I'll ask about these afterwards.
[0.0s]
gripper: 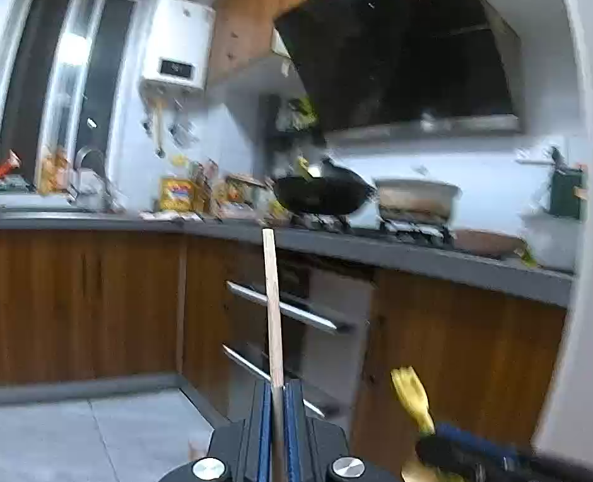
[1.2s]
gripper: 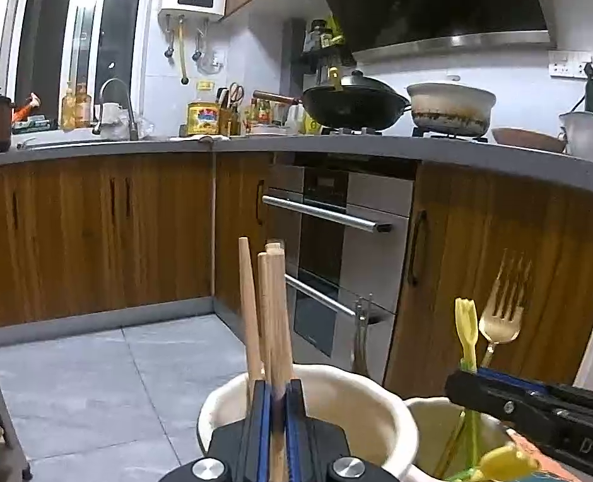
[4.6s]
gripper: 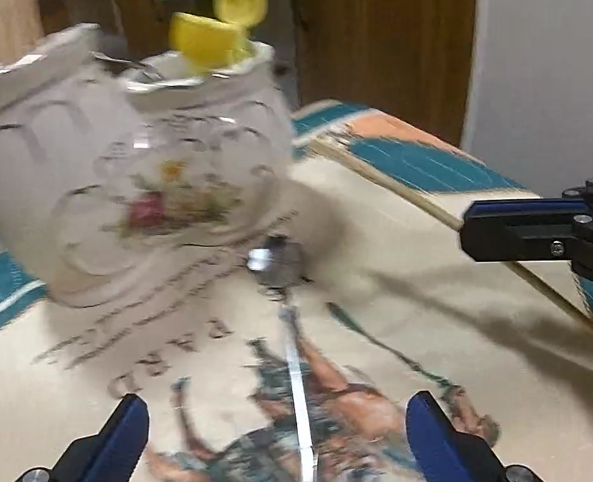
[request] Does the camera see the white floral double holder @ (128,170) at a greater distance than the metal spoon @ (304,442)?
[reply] yes
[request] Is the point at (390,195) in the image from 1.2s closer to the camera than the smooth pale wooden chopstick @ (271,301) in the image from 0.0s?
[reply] no
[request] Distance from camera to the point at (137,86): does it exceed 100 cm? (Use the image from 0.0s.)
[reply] yes
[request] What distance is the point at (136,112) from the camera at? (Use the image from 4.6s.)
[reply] 16 cm
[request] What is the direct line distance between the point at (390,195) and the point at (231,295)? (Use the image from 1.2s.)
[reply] 95 cm
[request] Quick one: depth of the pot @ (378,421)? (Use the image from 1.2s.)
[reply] 15 cm
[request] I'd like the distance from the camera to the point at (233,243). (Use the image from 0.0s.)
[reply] 127 cm
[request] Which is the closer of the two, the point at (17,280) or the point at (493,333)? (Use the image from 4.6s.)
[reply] the point at (493,333)
